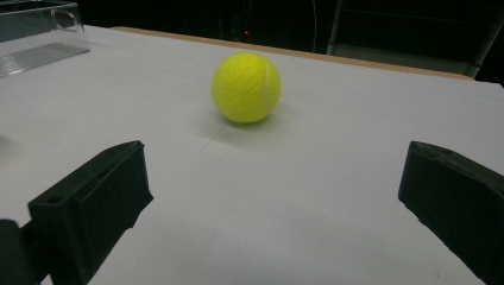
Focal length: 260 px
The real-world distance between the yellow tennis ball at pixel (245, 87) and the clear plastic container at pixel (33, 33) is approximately 334 mm.
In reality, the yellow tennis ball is 63 mm wide.
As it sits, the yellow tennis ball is 64 mm tall.
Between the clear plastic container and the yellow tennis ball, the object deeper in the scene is the clear plastic container.
